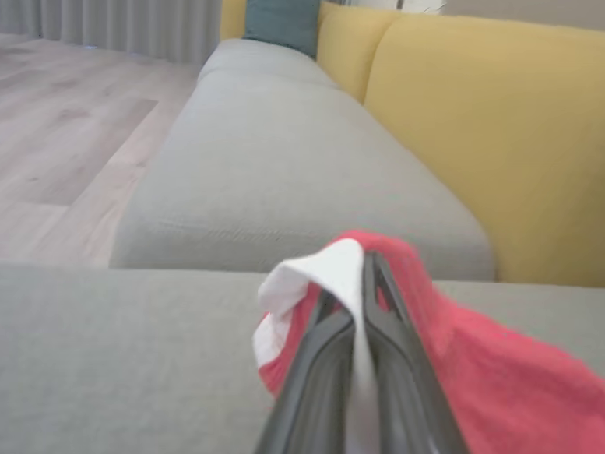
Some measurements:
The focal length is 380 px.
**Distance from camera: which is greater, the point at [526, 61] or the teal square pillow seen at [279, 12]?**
the teal square pillow seen at [279, 12]

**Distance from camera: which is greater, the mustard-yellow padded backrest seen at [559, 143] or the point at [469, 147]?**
the point at [469, 147]

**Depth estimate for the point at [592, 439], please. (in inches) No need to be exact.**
6 in

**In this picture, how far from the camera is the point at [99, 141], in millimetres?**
1531 mm

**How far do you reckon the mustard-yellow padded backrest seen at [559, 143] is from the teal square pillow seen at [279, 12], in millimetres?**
2241 mm

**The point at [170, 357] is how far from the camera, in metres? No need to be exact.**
0.25 m

